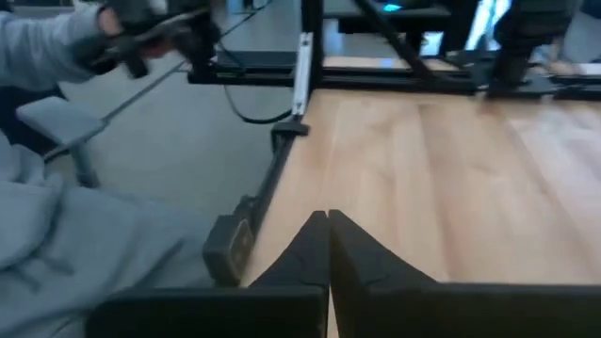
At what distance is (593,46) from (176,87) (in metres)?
3.581

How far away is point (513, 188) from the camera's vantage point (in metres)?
0.375

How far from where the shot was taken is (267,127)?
6.669 feet

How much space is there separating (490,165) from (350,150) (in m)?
0.188

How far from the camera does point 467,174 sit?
0.399 m

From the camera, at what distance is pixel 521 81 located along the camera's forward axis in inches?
21.34

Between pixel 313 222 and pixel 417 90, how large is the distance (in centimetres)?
56.3

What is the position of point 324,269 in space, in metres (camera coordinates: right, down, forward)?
(0.005, 0.022, 0.065)

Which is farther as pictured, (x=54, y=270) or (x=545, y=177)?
(x=54, y=270)

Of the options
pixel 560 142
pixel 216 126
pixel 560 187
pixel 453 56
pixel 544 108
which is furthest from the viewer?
pixel 216 126

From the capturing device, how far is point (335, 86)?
613mm

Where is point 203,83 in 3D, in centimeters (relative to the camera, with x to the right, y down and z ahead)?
(-20.9, -18.5, 66.0)

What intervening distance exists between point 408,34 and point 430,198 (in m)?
0.655

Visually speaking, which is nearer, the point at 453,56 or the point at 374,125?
the point at 374,125

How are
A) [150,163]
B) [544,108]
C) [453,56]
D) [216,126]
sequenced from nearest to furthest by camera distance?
[544,108], [453,56], [150,163], [216,126]

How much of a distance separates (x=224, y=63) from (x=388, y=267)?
0.665 metres

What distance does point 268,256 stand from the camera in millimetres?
314

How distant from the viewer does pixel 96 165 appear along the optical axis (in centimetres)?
180.3

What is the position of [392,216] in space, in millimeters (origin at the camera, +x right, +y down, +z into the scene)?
(105, 54, 349)

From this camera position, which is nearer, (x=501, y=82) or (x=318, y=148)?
(x=318, y=148)

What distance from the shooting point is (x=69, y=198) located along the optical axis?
565 mm

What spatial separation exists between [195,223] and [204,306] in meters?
0.595

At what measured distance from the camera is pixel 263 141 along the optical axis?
6.246 feet
